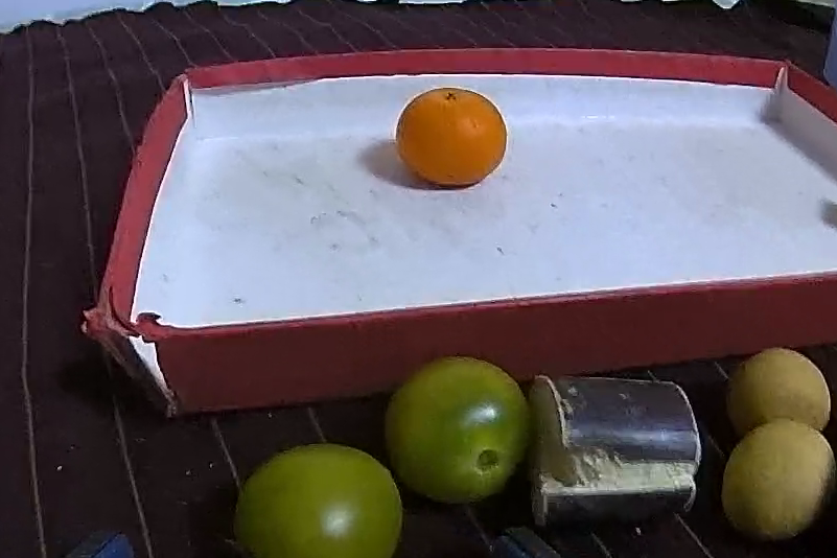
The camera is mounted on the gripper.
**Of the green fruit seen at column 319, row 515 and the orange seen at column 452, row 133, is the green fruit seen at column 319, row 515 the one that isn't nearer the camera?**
No.

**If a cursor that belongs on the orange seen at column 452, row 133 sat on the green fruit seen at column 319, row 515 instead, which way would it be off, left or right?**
Left.

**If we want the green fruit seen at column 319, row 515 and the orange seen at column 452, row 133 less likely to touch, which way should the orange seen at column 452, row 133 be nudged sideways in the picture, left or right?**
Right.

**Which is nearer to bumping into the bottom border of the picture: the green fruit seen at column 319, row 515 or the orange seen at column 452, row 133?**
The green fruit.

